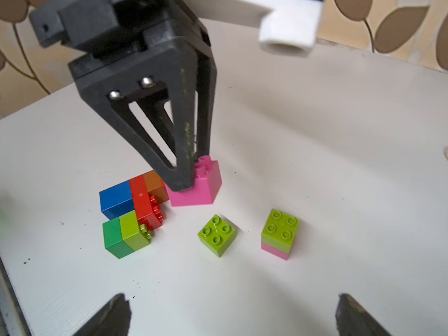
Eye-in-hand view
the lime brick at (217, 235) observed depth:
259 millimetres
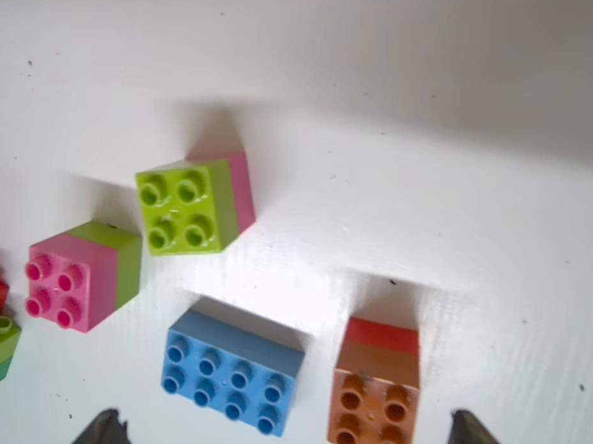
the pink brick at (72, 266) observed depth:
185 millimetres
